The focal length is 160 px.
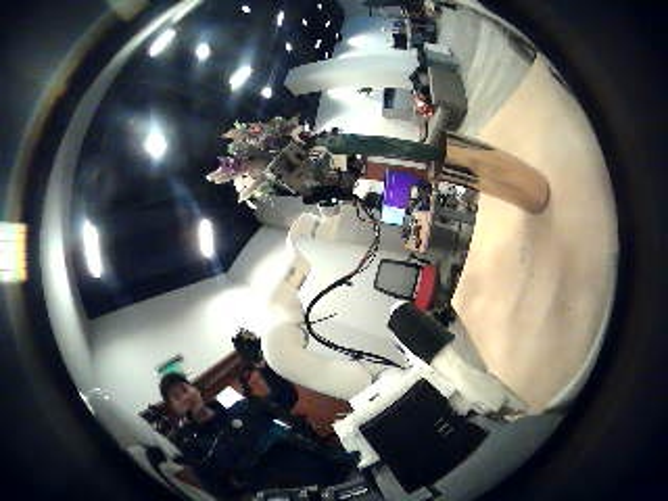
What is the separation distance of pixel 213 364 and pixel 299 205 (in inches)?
92.25

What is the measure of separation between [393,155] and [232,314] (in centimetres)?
215.9

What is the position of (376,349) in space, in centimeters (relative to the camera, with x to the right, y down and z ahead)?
(54.2, 118.7, 157.6)

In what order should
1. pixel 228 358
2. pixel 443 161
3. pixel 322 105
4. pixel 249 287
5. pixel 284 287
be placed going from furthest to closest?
pixel 322 105 → pixel 249 287 → pixel 228 358 → pixel 284 287 → pixel 443 161

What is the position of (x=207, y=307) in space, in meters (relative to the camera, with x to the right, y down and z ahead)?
(-1.573, 0.790, 1.631)

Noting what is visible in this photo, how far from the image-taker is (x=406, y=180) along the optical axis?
1.63 metres

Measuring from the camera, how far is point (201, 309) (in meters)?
1.56

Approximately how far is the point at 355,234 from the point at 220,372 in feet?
8.07

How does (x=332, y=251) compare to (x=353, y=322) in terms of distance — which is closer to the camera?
(x=353, y=322)

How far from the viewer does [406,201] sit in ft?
5.88

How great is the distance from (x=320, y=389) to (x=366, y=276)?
6.929 ft

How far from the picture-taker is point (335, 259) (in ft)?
8.26

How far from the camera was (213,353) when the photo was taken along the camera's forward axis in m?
1.10

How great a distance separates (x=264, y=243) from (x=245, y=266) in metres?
0.54

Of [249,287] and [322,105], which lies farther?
[322,105]

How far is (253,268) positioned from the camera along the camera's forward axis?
2.39m

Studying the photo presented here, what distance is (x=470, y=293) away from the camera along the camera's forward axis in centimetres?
42.5

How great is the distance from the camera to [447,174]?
24.2cm

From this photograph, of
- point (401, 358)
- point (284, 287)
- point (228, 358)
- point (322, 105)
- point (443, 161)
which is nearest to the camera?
point (443, 161)

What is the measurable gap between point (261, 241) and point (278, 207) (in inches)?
27.40

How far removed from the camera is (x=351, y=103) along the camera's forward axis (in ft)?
10.70

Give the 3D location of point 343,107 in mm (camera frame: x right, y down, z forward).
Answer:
(368, -3756, 3365)
